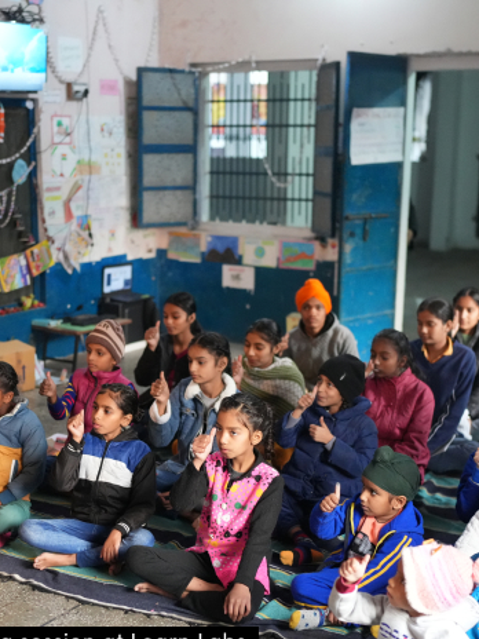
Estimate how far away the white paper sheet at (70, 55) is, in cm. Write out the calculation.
Endpoints: (70, 37), (70, 74)
Physical size ~ 28.1 cm
Size in pixels = 74 - 37 = 37 px
Focal length ~ 940 px
Distance = focal length * physical size / size in pixels = 940 * 28.1 / 37 = 713.9 cm
